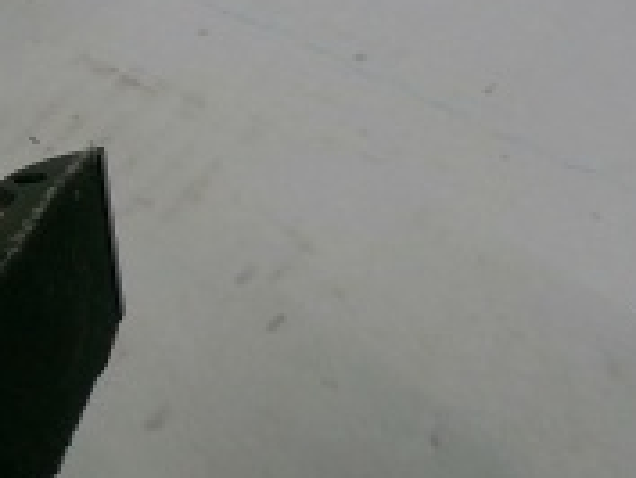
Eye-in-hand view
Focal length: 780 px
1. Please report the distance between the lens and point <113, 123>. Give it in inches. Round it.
8 inches.
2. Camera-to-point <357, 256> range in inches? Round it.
7 inches.
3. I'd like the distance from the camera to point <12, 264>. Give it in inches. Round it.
3 inches.
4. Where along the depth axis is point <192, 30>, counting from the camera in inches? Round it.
9 inches.
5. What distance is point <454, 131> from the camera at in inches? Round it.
8 inches.
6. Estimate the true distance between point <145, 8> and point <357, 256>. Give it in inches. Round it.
5 inches.
